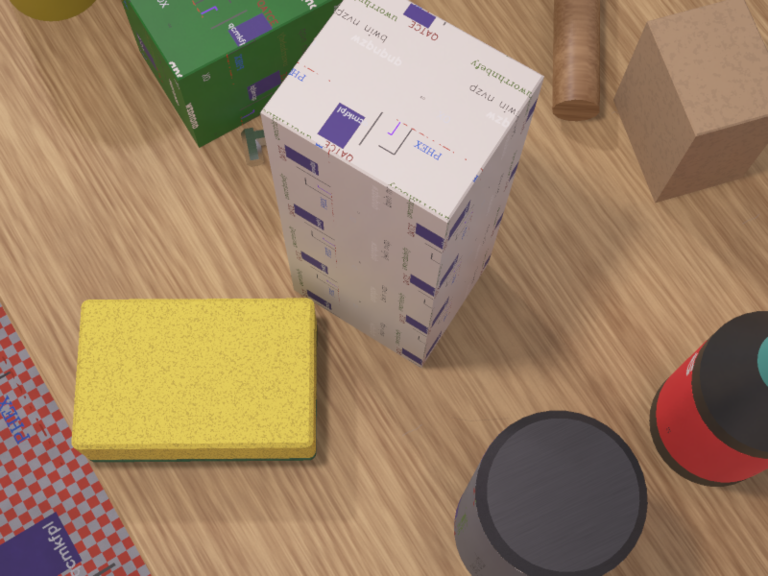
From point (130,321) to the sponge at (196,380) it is 4 cm.
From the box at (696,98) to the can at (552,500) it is 21 cm.
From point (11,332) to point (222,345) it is 85 cm.
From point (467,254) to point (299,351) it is 10 cm.
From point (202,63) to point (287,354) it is 14 cm.
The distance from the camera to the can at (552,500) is 44 cm.
